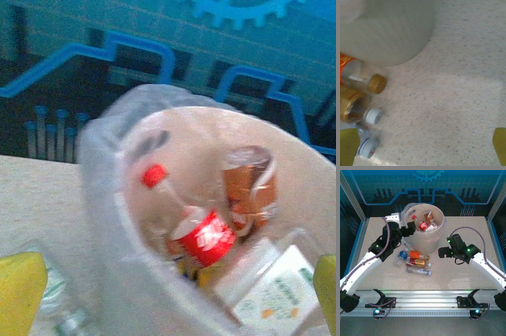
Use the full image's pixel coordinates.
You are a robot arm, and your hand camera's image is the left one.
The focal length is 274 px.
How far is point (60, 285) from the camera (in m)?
0.361
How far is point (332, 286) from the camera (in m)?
0.082
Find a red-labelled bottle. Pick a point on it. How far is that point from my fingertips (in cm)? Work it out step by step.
Where the fingertips would meet: pixel (179, 267), depth ≈ 9.3 cm
Red-labelled bottle: pixel (205, 237), depth ≈ 30.2 cm
Forward = object depth - fingertip depth = 30.2 - 9.3 = 20.9 cm
Right of the fingertips ≈ 3.2 cm
Down from the fingertips ≈ 4.3 cm
Straight-line distance = sqrt(forward^2 + right^2 + down^2) = sqrt(20.9^2 + 3.2^2 + 4.3^2) = 21.6 cm
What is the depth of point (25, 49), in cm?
43.0
